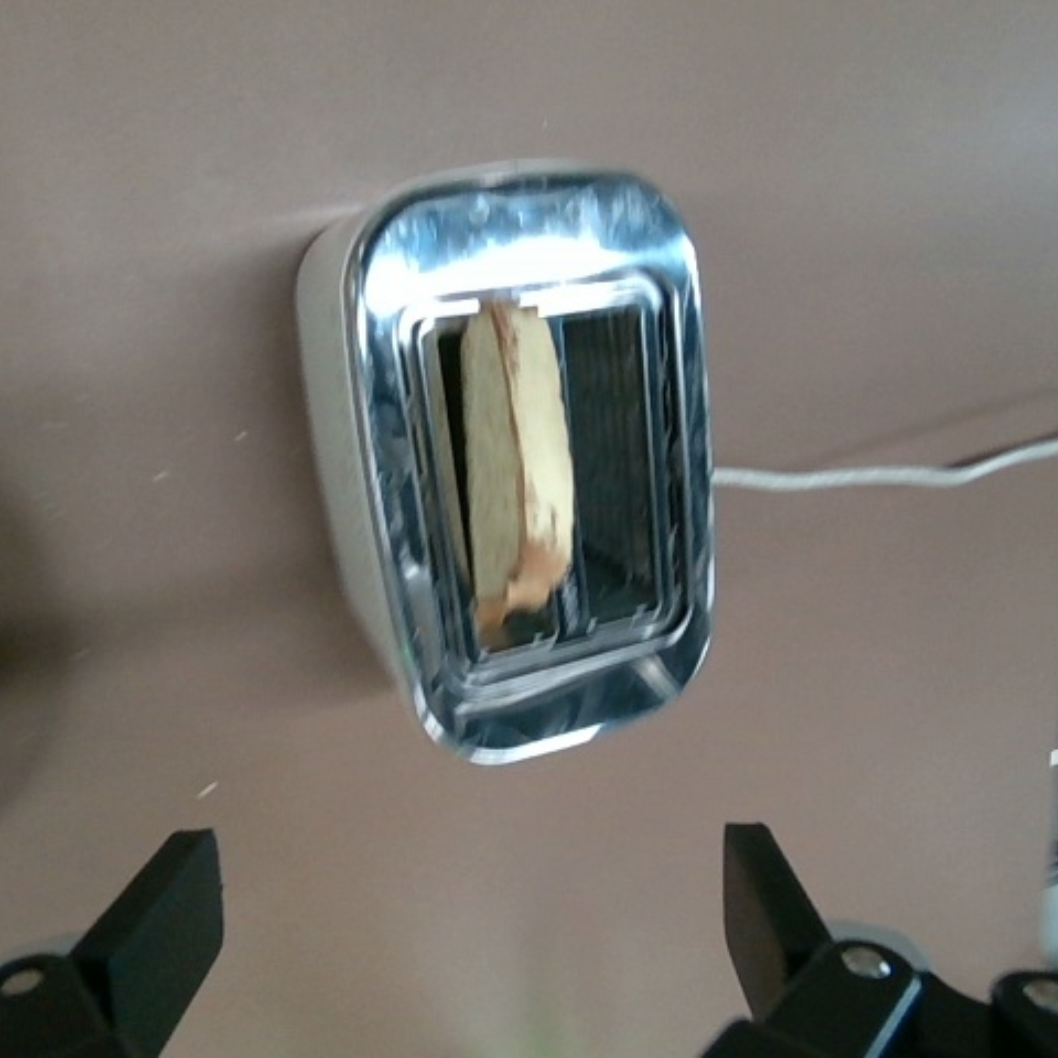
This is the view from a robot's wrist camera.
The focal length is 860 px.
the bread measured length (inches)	4.3
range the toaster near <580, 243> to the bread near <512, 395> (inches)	3.1
